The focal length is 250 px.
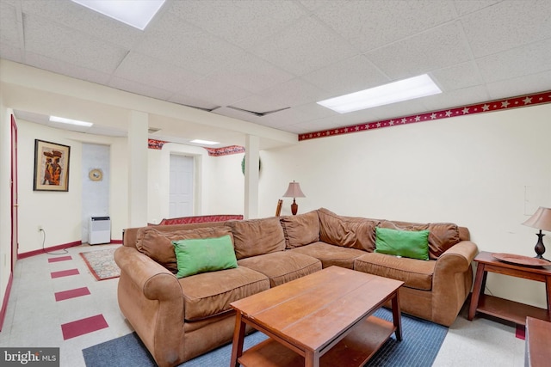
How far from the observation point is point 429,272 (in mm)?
2459

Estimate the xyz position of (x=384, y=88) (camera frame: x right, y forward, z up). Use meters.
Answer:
(1.18, 2.75, 1.02)

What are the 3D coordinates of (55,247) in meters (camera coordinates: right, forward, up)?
(-4.10, 4.75, -1.20)

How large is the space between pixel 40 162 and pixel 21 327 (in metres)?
3.42

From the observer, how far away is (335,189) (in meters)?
4.31

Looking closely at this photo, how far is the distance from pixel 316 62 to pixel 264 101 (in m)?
1.10

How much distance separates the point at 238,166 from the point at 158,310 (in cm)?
459

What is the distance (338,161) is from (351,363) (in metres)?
3.12

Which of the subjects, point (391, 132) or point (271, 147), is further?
point (271, 147)

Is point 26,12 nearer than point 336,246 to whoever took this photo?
Yes

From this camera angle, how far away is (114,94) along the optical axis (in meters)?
2.74

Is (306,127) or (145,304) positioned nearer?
(145,304)

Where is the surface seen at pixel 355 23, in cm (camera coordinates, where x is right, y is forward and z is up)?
(51, 162, 102)

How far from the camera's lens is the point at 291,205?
466cm

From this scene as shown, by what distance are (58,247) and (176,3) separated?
17.5 feet

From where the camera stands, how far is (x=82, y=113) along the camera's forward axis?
3031 millimetres

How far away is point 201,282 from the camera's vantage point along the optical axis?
80.0 inches

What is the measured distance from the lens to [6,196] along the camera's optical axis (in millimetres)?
2736

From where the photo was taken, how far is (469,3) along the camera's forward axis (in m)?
1.43

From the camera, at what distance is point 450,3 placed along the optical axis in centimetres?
142

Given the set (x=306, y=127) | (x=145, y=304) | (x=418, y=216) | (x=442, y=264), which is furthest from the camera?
(x=306, y=127)

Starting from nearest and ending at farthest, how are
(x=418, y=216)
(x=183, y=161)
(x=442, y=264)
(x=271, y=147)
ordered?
(x=442, y=264) < (x=418, y=216) < (x=271, y=147) < (x=183, y=161)

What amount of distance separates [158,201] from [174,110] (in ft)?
10.5
